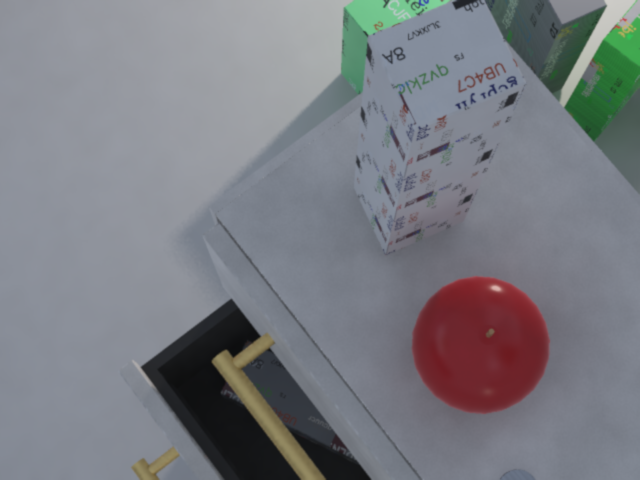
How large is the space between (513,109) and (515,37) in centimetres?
63.8

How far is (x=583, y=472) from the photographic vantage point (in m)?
0.619

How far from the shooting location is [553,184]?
65.4 cm

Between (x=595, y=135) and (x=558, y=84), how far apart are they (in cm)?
5.9

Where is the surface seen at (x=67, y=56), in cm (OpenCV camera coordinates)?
(-23.9, -17.4, 116.9)

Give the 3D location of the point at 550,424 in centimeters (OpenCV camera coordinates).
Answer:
(11.7, 9.3, 62.5)

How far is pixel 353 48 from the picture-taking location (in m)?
1.072

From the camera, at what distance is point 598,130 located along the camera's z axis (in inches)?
43.71

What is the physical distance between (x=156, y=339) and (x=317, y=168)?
1.609 ft

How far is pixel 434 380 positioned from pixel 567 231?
4.75 inches

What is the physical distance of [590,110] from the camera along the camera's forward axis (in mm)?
1088

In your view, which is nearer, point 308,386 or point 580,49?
point 308,386

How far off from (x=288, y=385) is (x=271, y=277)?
0.268 meters

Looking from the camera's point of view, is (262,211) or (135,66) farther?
(135,66)

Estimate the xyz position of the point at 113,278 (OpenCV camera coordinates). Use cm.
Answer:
(-18.7, 3.5, 112.0)

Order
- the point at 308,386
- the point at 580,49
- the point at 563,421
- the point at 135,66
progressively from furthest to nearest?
the point at 135,66 > the point at 580,49 > the point at 308,386 > the point at 563,421

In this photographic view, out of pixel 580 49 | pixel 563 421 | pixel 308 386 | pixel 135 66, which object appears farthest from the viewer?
pixel 135 66

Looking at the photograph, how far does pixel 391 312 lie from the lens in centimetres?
63.8

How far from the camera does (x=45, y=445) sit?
3.560ft

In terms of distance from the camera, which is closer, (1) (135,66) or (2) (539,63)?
(2) (539,63)

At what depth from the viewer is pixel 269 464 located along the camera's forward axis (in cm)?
92.1

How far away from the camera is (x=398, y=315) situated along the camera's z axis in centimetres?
63.8

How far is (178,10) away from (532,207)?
2.027 ft
